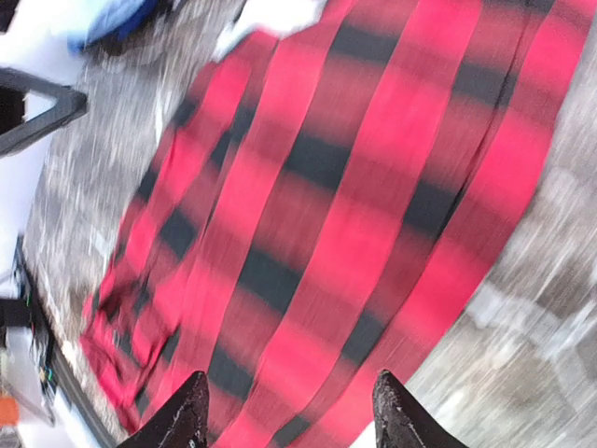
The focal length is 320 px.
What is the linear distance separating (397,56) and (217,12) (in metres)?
0.22

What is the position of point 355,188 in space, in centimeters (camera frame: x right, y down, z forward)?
(3.5, -1.9, 16.6)

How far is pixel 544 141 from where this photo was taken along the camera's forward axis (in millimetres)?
123

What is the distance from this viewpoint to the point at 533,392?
11.7 cm

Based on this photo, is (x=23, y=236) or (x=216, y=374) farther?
(x=23, y=236)

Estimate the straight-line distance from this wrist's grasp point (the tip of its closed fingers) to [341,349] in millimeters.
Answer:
75

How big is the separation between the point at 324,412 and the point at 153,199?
0.21 metres

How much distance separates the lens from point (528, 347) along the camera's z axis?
124 mm

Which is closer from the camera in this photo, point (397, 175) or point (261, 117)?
point (397, 175)

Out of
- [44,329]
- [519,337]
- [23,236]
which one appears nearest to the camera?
[519,337]

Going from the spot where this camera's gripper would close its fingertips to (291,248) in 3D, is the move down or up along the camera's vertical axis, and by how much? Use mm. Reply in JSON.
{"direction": "up", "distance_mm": 38}

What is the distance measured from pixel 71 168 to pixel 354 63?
42.5cm

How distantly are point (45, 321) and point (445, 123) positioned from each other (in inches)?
21.81

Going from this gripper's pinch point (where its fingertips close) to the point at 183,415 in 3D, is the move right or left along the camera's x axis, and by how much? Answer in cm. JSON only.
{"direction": "left", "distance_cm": 2.7}

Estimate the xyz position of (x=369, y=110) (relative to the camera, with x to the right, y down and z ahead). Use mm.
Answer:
(43, -62, 163)

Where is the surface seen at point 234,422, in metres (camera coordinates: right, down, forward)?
(-0.037, 0.132, 0.184)

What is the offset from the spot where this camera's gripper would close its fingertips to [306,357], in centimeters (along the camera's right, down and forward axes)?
(0.9, 2.3, 7.6)

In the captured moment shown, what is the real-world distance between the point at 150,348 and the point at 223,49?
265mm

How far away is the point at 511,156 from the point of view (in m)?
0.13

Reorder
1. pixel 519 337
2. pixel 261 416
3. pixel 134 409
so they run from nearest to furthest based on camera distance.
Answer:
1. pixel 519 337
2. pixel 261 416
3. pixel 134 409

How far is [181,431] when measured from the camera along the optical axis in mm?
66

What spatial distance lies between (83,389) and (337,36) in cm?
46.3

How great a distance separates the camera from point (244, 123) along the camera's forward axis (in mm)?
208

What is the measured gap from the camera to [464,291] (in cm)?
13.9

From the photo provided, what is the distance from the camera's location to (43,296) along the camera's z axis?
403 millimetres

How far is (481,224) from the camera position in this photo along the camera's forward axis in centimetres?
13.7

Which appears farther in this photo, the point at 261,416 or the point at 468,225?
the point at 261,416
